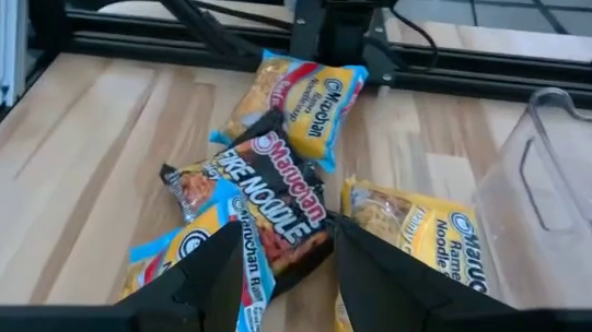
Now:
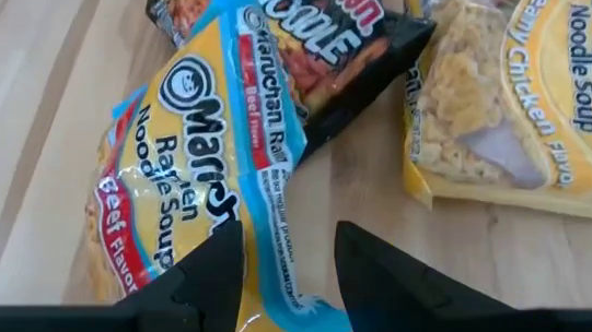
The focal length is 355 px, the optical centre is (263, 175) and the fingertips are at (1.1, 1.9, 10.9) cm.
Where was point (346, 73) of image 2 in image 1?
[299, 250]
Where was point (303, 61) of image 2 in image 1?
[272, 238]
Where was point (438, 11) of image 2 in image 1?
[360, 211]
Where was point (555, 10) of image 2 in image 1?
[428, 221]
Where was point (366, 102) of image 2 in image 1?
[310, 269]
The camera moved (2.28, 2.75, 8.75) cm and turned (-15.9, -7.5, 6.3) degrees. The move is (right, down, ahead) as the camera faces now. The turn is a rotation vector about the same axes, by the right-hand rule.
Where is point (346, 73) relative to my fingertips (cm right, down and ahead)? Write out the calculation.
Match in image 1: (299, 250)
Lens distortion: small
Corrected for the turn = (299, 250) rotated by (15.9, 7.5, -6.3) degrees = (349, 144)
Shift in y = 144 - 73 = 71 px
Pixels from centre = 144 - 175 = -31 px
Depth = (focal length * move down - pixels from centre * move ahead) / shift = (355 * 2.75 - (-31) * 8.75) / 71 = (976.25 - (-271.25)) / 71 = 1247.5 / 71 = 17.6 cm
Right of the camera = (x - centre x) * depth / focal length = (346 - 263) * 17.6 / 355 = 4.1 cm
Down from the camera = (y - centre y) * depth / focal length = (73 - 175) * 17.6 / 355 = -5.1 cm
From the fingertips = (right, down, depth) - fingertips = (4.1, -5.1, 17.6) - (1.1, 1.9, 10.9) = (3.0, -7.0, 6.7) cm
Between the fingers? no
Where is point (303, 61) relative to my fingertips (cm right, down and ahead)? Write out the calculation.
Match in image 1: (272, 238)
Lens distortion: small
Corrected for the turn = (272, 238) rotated by (15.9, 7.5, -6.3) degrees = (320, 135)
Shift in y = 135 - 61 = 74 px
Pixels from centre = 135 - 175 = -40 px
Depth = (focal length * move down - pixels from centre * move ahead) / shift = (355 * 2.75 - (-40) * 8.75) / 74 = (976.25 - (-350)) / 74 = 1326.25 / 74 = 17.9 cm
Right of the camera = (x - centre x) * depth / focal length = (303 - 263) * 17.9 / 355 = 2.0 cm
Down from the camera = (y - centre y) * depth / focal length = (61 - 175) * 17.9 / 355 = -5.7 cm
From the fingertips = (right, down, depth) - fingertips = (2.0, -5.7, 17.9) - (1.1, 1.9, 10.9) = (0.9, -7.6, 7.0) cm
Between the fingers? no
